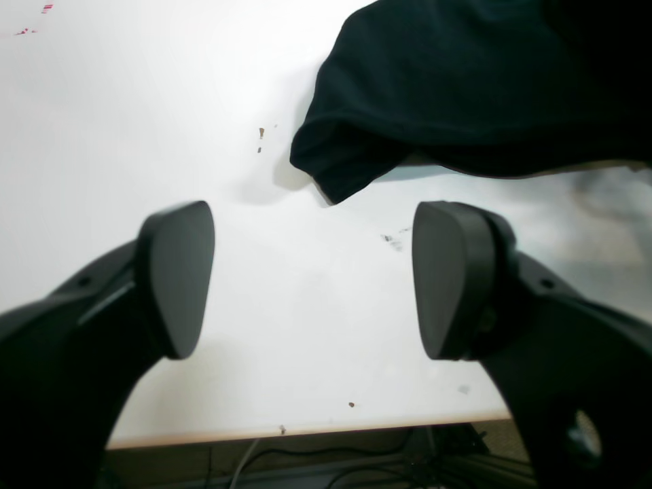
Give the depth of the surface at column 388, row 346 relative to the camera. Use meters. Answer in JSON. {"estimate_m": 0.191}
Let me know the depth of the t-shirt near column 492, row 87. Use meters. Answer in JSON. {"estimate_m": 0.222}
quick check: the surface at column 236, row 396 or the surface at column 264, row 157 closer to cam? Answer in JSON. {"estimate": "surface at column 236, row 396"}
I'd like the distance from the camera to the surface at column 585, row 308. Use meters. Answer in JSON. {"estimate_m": 0.064}
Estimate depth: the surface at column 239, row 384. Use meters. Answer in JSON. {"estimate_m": 0.191}
